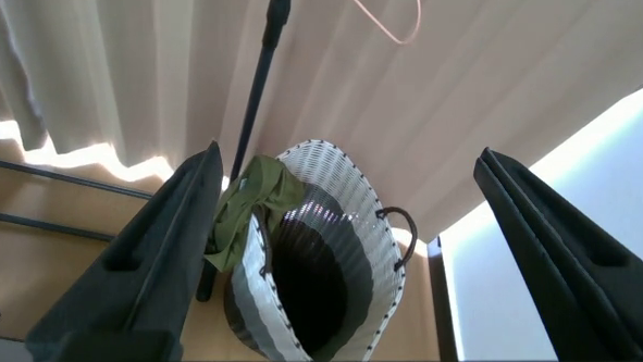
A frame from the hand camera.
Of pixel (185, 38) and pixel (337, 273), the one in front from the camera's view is pixel (185, 38).
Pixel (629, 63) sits 78.6 cm from the camera.
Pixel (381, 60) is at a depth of 86.6 cm.
